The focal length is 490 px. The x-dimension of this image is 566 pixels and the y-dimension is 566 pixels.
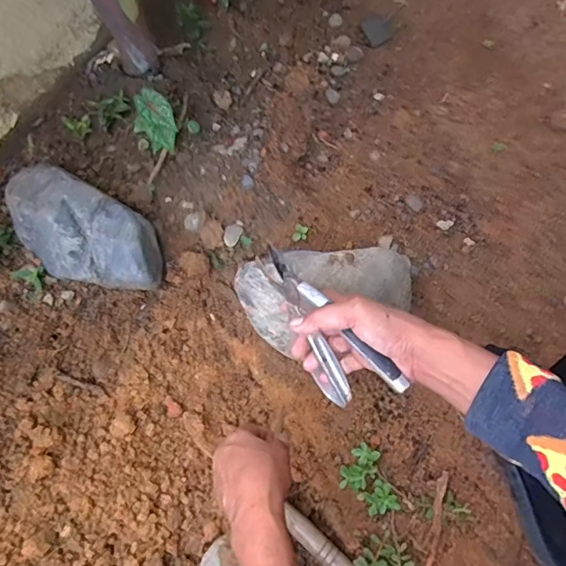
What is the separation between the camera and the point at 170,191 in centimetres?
69.0

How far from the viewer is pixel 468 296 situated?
0.682 m

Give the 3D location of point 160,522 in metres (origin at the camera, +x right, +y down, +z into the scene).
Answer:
(-0.133, 0.261, 0.539)

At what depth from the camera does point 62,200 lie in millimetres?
578

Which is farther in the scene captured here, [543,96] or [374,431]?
[543,96]

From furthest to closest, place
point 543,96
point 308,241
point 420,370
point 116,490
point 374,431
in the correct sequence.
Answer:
point 543,96 > point 308,241 > point 374,431 > point 116,490 > point 420,370

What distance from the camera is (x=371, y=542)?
555 millimetres

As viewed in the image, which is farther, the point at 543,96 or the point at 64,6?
the point at 543,96

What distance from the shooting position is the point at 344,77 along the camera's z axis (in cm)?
80.7

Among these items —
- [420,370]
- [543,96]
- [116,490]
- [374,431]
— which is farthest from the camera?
[543,96]

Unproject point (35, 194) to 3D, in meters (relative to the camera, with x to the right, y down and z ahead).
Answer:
(-0.297, -0.107, 0.595)

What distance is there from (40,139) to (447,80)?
63.7cm

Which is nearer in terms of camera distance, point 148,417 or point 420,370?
point 420,370

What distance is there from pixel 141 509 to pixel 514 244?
0.600m

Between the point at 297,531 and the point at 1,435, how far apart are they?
35.3cm

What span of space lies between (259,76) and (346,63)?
147 millimetres

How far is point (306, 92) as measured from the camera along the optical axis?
0.778 meters

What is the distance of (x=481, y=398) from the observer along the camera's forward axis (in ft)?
1.198

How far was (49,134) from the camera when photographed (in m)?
0.723

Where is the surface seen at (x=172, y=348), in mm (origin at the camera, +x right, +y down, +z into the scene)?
(-148, 87, 663)

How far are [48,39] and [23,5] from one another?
0.184ft

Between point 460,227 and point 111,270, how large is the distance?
1.582 feet

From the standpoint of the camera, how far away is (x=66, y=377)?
2.019ft
